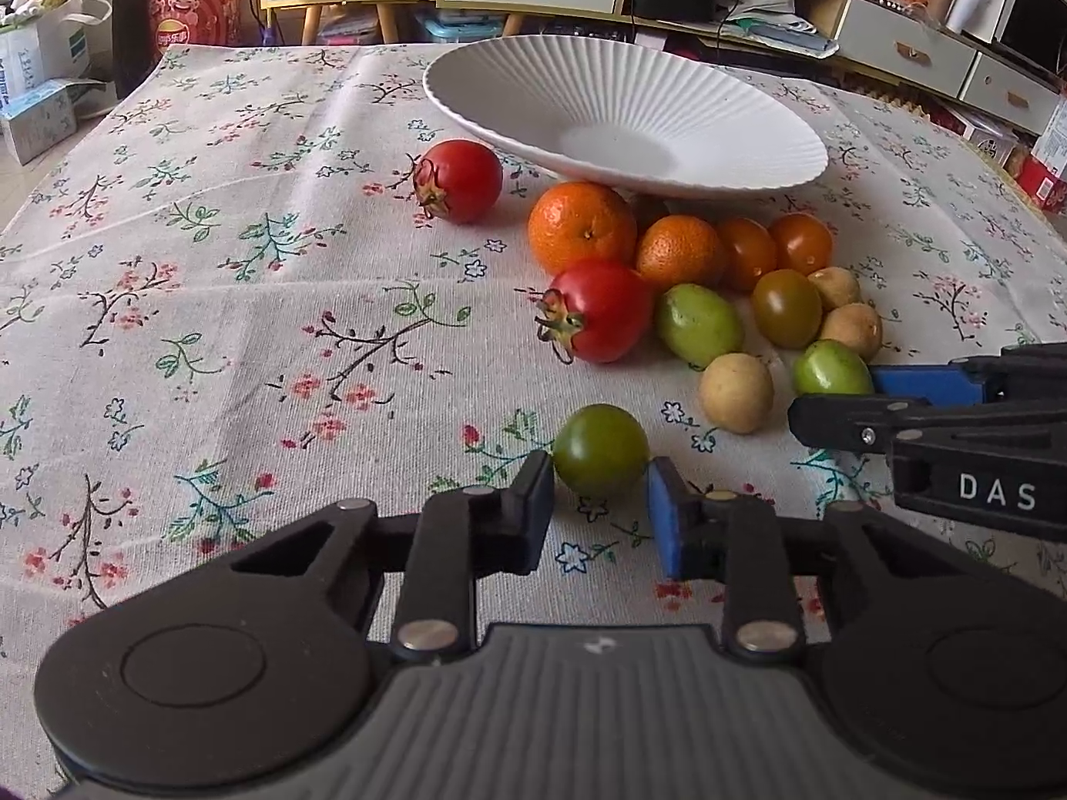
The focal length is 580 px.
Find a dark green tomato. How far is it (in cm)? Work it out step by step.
Position in the image: (599, 447)
Opposite edges: (582, 497), (619, 407)
Apparent size = sqrt((619 - 582)^2 + (497 - 407)^2) = 97 px
Real size: about 2.8 cm
Depth = focal length * real size / apparent size = 580 * 2.8 / 97 = 16.7 cm
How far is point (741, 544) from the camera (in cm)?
8.3
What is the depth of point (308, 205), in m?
0.236
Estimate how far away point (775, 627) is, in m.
0.061
